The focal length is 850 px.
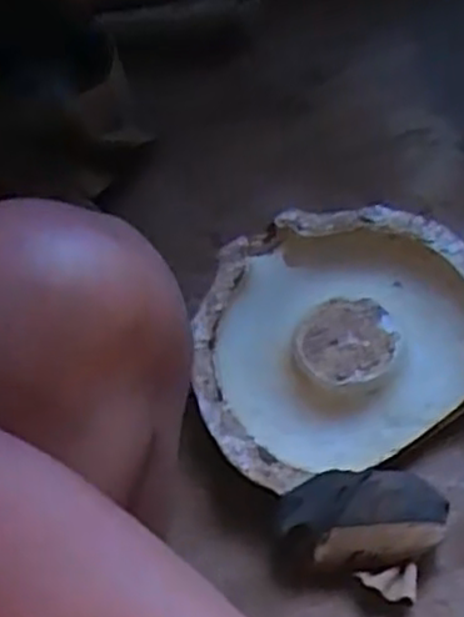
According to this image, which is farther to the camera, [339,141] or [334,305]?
[339,141]

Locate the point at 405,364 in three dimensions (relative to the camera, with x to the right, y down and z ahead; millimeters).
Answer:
(158, 51, 757)

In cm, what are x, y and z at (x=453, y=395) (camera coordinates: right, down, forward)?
(20.0, 7.9, 74.4)

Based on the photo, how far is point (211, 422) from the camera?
0.755m

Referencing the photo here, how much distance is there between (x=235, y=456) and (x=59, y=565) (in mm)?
410

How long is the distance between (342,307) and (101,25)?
46.2 cm

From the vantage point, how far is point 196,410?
75.2 centimetres

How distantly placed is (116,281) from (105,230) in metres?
0.030

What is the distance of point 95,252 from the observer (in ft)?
1.204

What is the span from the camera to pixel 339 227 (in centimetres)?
83.7

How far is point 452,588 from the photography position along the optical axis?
0.710 m

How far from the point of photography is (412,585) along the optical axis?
2.267 ft

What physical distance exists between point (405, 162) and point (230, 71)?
26.6 cm

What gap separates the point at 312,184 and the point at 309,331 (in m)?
0.228

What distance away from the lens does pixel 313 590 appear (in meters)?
0.728

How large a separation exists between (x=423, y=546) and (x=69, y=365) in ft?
1.437

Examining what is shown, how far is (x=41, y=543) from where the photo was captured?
332 millimetres

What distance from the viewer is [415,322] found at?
77.5 centimetres

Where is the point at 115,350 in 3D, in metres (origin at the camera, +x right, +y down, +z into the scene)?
(-0.048, 0.018, 0.365)
